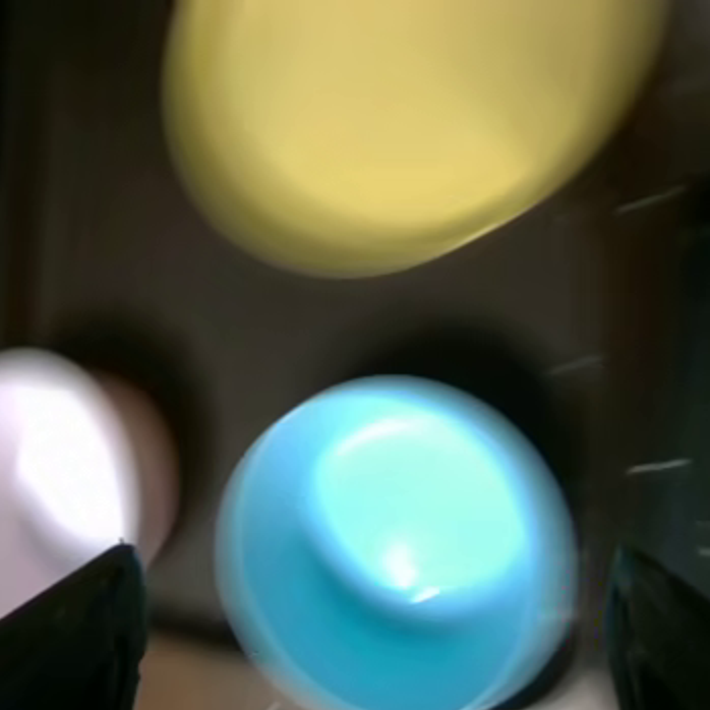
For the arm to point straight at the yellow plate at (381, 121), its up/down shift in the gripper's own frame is 48 millimetres up.
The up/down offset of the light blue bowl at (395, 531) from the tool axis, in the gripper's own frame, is 106 millimetres down.
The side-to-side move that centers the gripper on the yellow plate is 4 millimetres right.
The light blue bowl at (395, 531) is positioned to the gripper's right.
